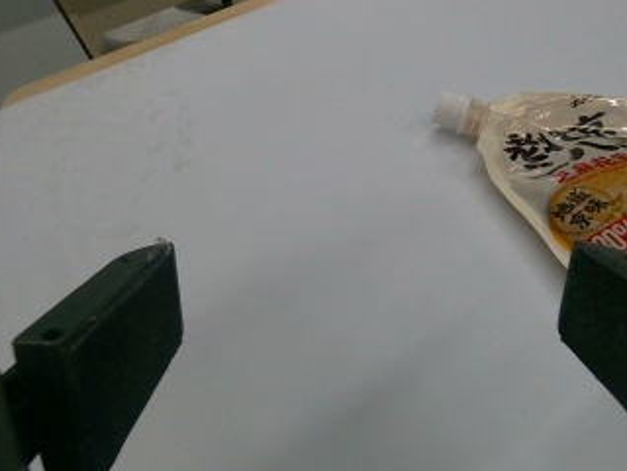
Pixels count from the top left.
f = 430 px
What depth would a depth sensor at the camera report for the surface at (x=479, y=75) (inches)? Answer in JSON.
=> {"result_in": 10.6}
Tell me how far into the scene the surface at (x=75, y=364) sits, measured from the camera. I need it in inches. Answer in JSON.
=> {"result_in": 2.4}
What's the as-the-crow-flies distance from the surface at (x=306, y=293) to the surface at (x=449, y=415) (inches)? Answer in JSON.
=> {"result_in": 3.0}
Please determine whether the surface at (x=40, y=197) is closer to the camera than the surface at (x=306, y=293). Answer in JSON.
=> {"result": false}
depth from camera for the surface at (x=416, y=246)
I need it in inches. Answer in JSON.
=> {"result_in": 7.6}
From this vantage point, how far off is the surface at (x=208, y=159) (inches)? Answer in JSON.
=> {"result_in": 10.4}
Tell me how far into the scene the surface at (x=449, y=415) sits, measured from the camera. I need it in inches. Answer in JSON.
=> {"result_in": 5.7}
